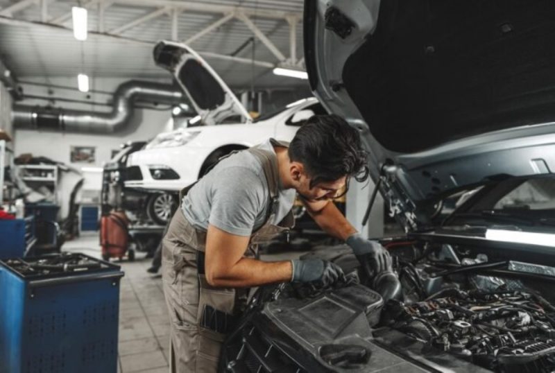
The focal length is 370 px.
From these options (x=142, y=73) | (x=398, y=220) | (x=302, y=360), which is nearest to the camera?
(x=302, y=360)

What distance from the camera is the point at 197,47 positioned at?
840 centimetres

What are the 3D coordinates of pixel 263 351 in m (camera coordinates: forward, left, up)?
(1.00, 0.04, -0.45)

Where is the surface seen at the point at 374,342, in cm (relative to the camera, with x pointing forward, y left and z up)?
(89, -23, -38)

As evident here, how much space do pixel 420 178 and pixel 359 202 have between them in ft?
10.1

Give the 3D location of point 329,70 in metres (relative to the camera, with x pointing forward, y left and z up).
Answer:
(1.56, -0.22, 0.49)

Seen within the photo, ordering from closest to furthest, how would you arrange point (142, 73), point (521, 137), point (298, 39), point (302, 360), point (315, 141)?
point (302, 360)
point (315, 141)
point (521, 137)
point (298, 39)
point (142, 73)

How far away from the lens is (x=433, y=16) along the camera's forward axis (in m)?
1.17

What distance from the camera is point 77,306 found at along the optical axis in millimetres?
1747

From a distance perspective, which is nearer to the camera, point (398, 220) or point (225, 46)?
point (398, 220)

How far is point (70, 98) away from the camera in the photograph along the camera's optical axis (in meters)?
10.6

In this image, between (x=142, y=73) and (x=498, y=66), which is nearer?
(x=498, y=66)

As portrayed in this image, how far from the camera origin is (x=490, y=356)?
2.69 feet

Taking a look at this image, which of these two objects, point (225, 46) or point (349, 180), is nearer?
point (349, 180)

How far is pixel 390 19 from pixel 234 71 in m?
9.22

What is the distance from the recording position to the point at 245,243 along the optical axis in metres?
1.12

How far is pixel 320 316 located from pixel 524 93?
3.29 ft

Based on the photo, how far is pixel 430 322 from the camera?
1031mm

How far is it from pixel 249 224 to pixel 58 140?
11.1 metres

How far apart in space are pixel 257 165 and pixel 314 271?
390mm

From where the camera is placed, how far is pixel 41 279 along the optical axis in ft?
5.37

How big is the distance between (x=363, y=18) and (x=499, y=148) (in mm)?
723

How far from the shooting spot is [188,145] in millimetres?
3842
